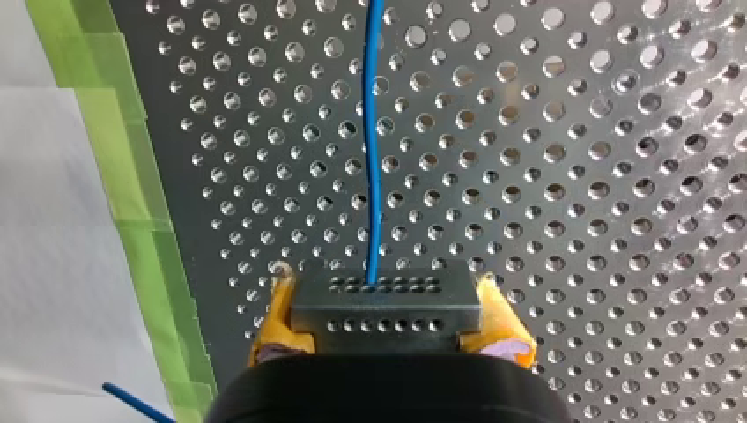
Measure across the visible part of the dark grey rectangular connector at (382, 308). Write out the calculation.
True size ~ 4.0 cm
Opposite edges: (291, 312), (479, 305)
Apparent size = sqrt((479 - 291)**2 + (312 - 305)**2) = 188 px
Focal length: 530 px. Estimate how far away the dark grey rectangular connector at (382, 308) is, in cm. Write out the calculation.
Distance = focal length * true size / apparent size = 530 * 4.0 / 188 = 11.3 cm
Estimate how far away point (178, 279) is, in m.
0.34
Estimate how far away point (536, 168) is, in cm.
26.1
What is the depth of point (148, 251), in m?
0.34
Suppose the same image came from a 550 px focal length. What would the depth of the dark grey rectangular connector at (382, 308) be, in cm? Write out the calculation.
Distance = focal length * true size / apparent size = 550 * 4.0 / 188 = 11.7 cm
